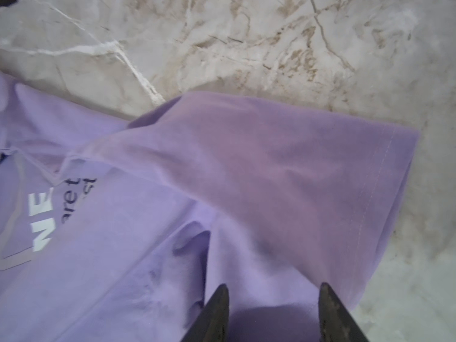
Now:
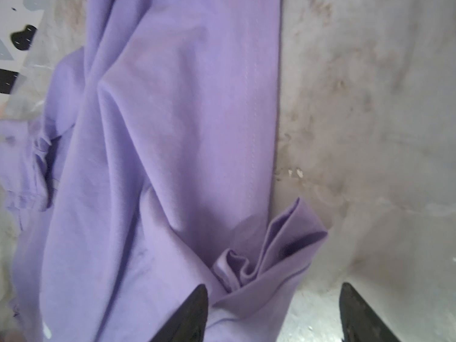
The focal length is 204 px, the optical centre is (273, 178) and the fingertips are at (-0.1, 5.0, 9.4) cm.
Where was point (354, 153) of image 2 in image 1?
[387, 288]
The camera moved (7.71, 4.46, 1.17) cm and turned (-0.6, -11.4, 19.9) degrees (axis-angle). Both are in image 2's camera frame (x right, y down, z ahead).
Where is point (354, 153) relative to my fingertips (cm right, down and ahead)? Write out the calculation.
Same point in image 1: (387, 288)
Lens distortion: small
Corrected for the turn = (387, 288) rotated by (0.6, 11.4, -19.9) degrees = (484, 243)
Shift in x = 484 − 354 = 130 px
Pixels from centre = 484 − 273 = 211 px
Depth = (focal length × move right − pixels from centre × move ahead) ÷ shift = (204 × 7.71 − 211 × 1.17) ÷ 130 = (1572.84 − 246.87) ÷ 130 = 1325.97 ÷ 130 = 10.2 cm
Right of the camera = (x − centre x) × depth ÷ focal length = (354 − 273) × 10.2 ÷ 204 = 4.0 cm
Down from the camera = (y − centre y) × depth ÷ focal length = (153 − 178) × 10.2 ÷ 204 = -1.2 cm
Offset = (right, down, depth) − fingertips = (4.0, -1.2, 10.2) − (-0.1, 5.0, 9.4) = (4.1, -6.2, 0.8) cm
Between the fingers? no
